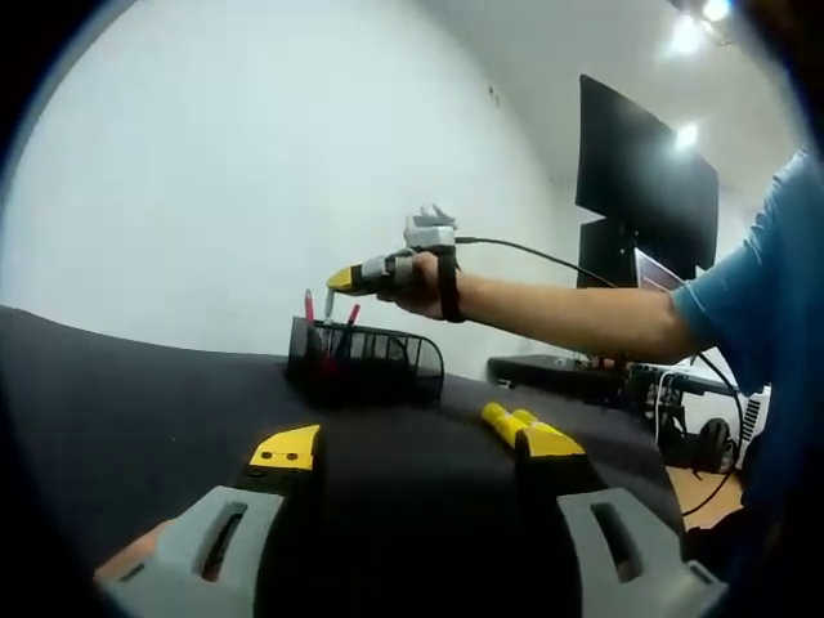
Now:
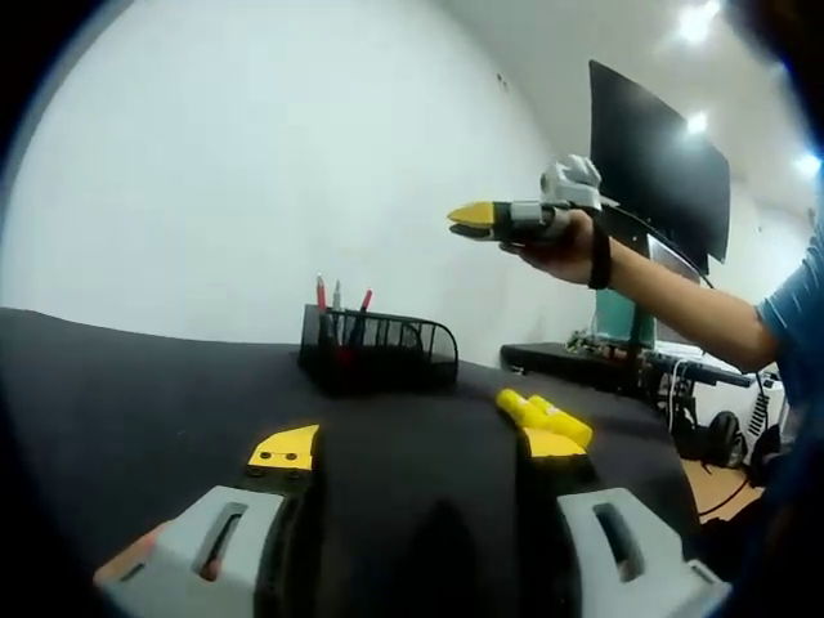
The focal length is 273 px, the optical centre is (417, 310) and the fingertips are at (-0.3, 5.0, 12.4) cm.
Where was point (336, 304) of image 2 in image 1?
[326, 316]
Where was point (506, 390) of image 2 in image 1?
[491, 404]
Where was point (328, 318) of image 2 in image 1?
[316, 331]
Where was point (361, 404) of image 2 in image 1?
[348, 416]
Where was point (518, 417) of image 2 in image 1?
[502, 430]
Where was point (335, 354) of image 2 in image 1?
[322, 366]
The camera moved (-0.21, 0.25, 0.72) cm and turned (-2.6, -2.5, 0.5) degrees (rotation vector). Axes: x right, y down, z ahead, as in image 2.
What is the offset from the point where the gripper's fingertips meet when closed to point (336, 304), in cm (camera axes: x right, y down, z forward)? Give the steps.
Match in image 1: (326, 316)
Lens distortion: small
Corrected for the turn = (326, 316) rotated by (2.6, 2.5, -0.5) degrees = (339, 304)
Shift in x = 339 − 336 = 3 px, too small to triangulate
Depth ≈ 36.4 cm
Right of the camera ≈ -11.1 cm
Down from the camera ≈ -0.8 cm
From the fingertips = (right, down, depth) − fingertips = (-11.1, -0.8, 36.4) − (-0.3, 5.0, 12.4) = (-10.8, -5.8, 24.0) cm
Would the fingertips close on that exact spot? no
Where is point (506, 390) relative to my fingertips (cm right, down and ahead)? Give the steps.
Match in image 1: (491, 404)
Lens distortion: small
Corrected for the turn = (491, 404) rotated by (2.6, 2.5, -0.5) degrees = (504, 391)
Shift in x = 504 − 506 = -2 px, too small to triangulate
Depth ≈ 34.4 cm
Right of the camera ≈ 12.1 cm
Down from the camera ≈ 10.9 cm
From the fingertips = (right, down, depth) − fingertips = (12.1, 10.9, 34.4) − (-0.3, 5.0, 12.4) = (12.4, 5.9, 22.0) cm
Would the fingertips close on that exact spot? no
